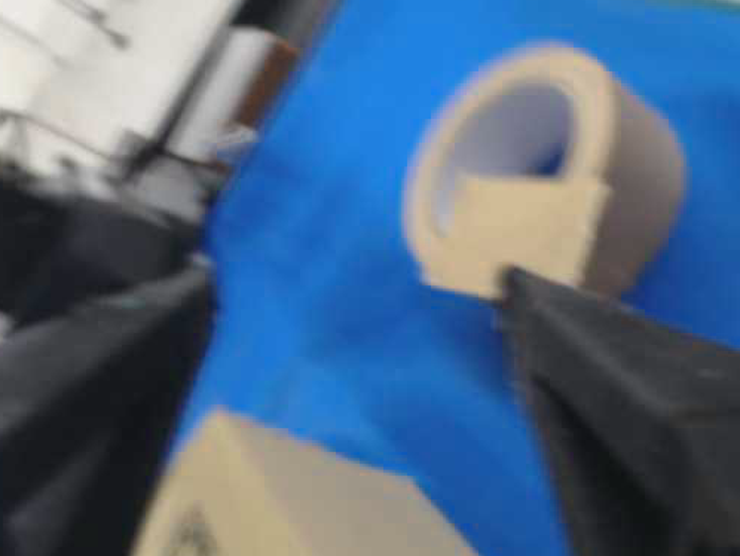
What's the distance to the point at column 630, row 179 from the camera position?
14.0 inches
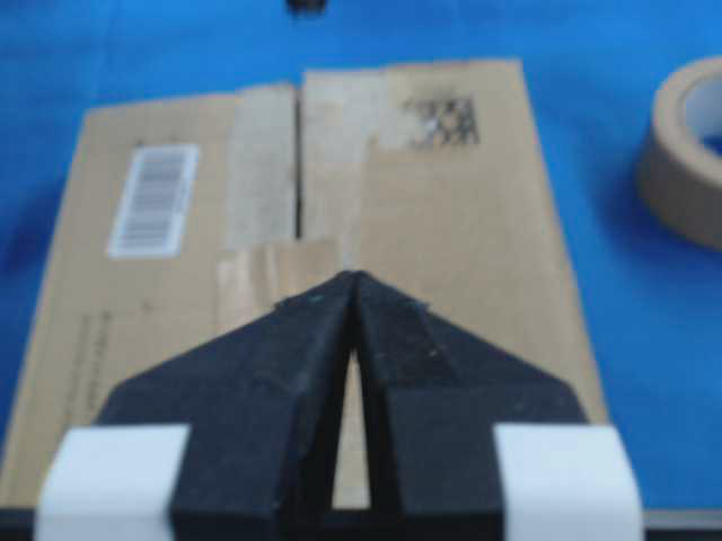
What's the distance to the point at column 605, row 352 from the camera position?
14.0 inches
